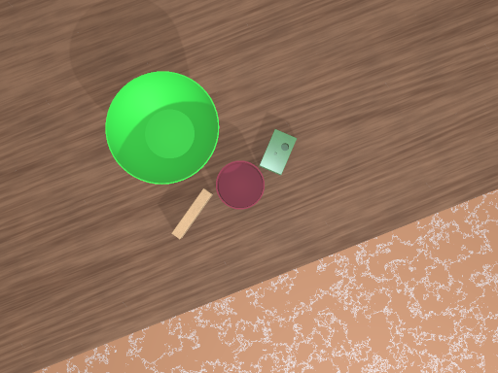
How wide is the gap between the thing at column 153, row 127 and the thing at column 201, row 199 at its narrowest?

37 mm

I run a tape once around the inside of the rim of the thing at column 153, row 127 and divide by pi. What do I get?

172 mm

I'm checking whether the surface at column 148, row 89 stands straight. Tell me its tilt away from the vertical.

35 degrees

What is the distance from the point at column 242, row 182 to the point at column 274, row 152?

73 mm

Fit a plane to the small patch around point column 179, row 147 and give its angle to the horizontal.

0 degrees

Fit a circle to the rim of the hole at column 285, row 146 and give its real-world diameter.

13 mm

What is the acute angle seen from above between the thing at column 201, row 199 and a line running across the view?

55 degrees

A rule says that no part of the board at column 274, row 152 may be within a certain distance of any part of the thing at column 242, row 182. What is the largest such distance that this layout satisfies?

6 mm

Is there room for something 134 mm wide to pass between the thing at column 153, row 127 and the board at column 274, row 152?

no

